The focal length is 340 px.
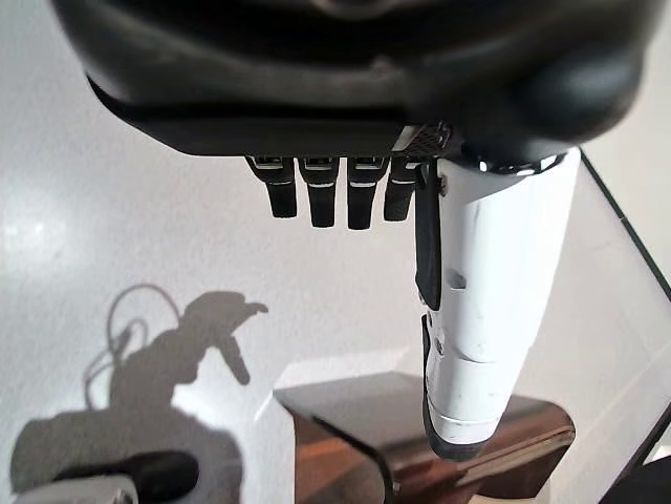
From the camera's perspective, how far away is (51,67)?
651 mm

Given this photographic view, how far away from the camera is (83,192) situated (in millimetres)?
587

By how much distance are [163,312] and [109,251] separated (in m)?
0.136

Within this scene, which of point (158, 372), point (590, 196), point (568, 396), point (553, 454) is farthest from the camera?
point (590, 196)

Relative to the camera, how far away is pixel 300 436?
0.577 metres

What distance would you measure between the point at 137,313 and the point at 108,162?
0.293 metres

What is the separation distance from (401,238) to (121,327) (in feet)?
1.974

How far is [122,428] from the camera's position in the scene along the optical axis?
0.487 m

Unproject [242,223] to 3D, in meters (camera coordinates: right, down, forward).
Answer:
(-0.205, -0.049, 0.688)

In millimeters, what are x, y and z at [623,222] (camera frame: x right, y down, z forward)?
(1177, -106, 1415)

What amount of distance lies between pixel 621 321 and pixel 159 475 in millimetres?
1375

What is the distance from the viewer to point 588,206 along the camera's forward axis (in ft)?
4.427

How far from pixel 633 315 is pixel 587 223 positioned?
0.361 meters

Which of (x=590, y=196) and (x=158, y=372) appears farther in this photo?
(x=590, y=196)

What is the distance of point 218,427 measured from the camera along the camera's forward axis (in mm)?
536

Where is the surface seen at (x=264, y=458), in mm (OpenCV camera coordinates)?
(-127, 340, 546)

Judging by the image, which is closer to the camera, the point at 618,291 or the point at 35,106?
the point at 35,106

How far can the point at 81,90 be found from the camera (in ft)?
2.158

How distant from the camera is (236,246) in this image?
0.663 meters

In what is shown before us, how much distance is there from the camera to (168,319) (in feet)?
1.851

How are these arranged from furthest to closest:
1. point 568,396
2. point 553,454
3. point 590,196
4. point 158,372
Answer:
point 590,196 → point 568,396 → point 158,372 → point 553,454

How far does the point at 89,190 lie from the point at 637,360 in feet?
5.155
